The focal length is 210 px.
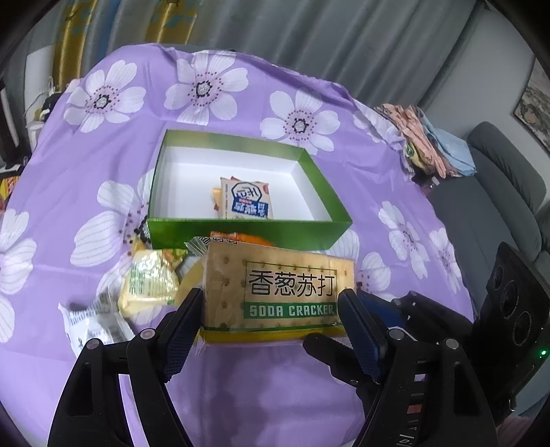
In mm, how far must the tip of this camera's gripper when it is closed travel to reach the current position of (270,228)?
122

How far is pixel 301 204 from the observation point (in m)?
0.392

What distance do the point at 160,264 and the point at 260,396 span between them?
172 millimetres

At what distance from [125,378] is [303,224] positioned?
0.266m

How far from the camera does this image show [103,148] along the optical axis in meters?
0.282

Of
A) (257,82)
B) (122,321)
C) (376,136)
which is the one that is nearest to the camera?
(122,321)

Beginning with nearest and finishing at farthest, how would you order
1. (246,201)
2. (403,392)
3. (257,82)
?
(403,392) → (246,201) → (257,82)

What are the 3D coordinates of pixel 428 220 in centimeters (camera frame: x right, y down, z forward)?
(58.7, -5.3, 64.4)

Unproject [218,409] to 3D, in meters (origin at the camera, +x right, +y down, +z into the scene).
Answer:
(-0.052, 0.167, 0.147)

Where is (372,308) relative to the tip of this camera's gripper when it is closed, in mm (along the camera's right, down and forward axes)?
(72, 19, 5)

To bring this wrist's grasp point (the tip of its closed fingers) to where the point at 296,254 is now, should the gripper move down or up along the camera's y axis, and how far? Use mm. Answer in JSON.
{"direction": "up", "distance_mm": 23}

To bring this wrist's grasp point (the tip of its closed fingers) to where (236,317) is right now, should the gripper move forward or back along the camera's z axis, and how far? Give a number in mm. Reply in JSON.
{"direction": "back", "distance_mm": 34}

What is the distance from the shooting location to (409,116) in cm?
61.4

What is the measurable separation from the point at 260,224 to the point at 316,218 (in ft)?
0.545

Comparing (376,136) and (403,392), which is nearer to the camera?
(403,392)

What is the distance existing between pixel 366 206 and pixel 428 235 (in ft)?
1.221

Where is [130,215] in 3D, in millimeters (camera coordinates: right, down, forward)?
(-195, -27, 241)

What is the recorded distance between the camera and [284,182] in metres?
0.416

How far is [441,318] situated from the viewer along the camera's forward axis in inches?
4.59

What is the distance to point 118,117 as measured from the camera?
35.8cm

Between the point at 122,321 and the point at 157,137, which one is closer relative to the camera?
the point at 122,321

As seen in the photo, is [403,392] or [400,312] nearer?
[403,392]

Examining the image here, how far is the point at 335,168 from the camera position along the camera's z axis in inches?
21.34

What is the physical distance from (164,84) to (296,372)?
64.6cm

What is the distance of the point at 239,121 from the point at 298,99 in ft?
0.614

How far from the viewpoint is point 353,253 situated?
360mm

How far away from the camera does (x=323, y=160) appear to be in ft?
1.780
